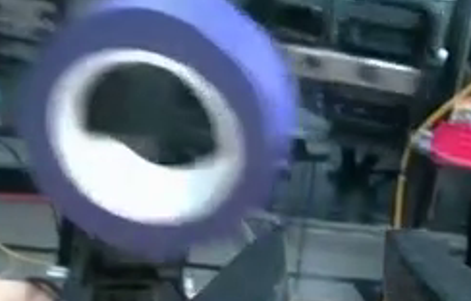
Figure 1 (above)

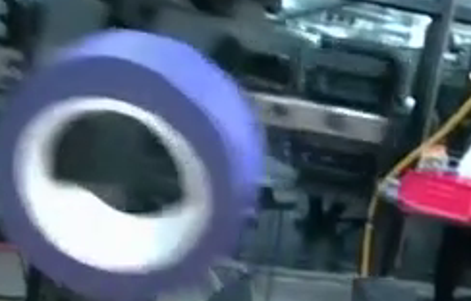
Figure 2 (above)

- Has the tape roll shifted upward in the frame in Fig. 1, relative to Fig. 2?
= yes
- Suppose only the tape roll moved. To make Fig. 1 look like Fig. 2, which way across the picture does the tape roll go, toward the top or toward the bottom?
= toward the bottom
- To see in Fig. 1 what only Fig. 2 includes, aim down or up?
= up
